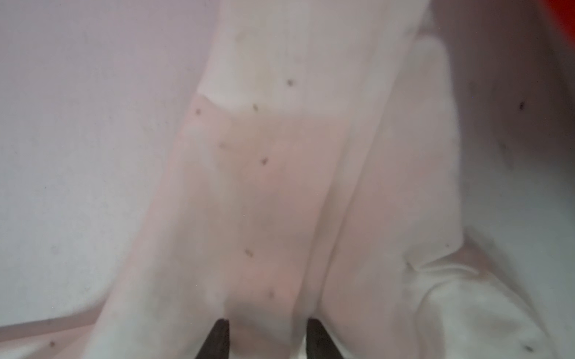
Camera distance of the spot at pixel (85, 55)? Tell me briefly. 116 millimetres, roughly.
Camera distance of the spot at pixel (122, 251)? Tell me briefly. 108 millimetres, roughly.
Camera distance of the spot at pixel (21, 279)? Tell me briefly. 106 millimetres, roughly.
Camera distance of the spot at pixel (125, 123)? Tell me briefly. 113 millimetres, roughly.
